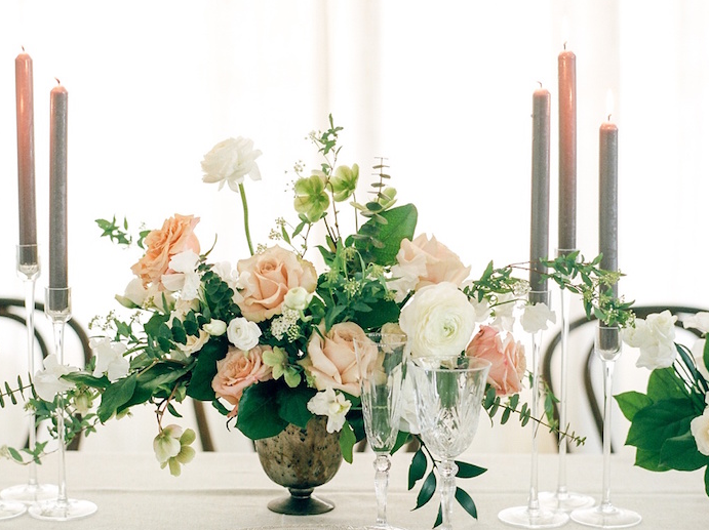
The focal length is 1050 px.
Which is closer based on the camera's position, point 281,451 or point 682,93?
point 281,451

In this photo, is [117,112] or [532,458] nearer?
[532,458]

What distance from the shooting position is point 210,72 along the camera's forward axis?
8.82 feet

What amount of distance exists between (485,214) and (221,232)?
676 millimetres

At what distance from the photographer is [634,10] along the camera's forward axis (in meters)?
2.68

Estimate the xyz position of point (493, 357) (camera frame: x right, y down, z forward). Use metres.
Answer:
(0.18, 0.12, 1.35)

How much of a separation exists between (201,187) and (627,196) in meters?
1.08

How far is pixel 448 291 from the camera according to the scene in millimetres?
1255

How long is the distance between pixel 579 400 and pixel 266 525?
1.51m

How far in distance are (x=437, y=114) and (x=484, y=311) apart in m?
1.40

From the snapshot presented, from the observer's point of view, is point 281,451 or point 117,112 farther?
point 117,112

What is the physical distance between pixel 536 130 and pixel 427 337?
0.36m

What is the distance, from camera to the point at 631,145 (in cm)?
270

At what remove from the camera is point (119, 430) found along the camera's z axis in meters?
2.68

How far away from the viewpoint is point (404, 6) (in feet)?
8.84

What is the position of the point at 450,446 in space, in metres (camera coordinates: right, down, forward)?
(0.11, 0.20, 1.17)

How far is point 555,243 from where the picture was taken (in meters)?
2.92

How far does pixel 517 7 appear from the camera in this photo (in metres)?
2.68

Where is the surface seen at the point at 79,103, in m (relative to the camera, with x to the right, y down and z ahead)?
(-0.70, -0.41, 2.67)

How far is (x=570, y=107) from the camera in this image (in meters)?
1.42

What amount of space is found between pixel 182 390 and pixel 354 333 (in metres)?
0.24
